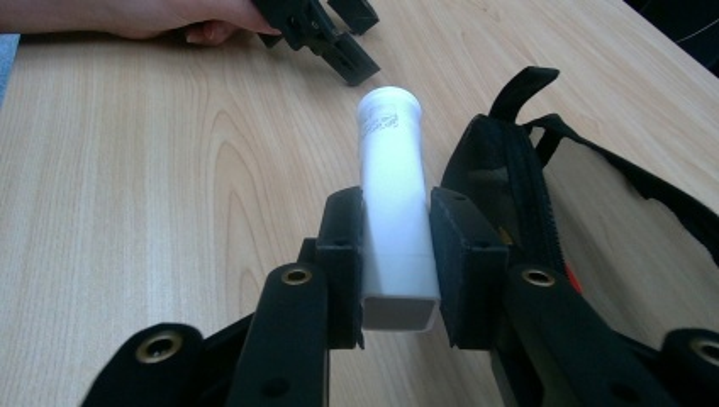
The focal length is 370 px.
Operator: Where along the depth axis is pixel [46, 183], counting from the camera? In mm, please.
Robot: ~200 millimetres
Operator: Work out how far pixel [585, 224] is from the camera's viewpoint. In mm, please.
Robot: ~238 millimetres
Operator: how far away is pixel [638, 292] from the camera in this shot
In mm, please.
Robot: ~215 millimetres
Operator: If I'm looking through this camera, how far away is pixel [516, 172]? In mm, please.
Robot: ~156 millimetres
